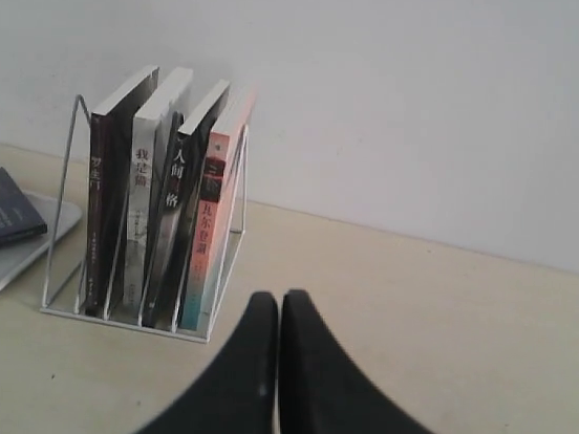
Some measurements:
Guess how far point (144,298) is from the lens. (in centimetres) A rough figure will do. 49 cm
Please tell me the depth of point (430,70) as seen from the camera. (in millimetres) 597 mm
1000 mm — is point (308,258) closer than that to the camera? Yes
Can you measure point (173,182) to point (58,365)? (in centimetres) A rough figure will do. 19 cm
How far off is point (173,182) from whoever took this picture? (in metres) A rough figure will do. 0.41 m
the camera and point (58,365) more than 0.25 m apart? Yes
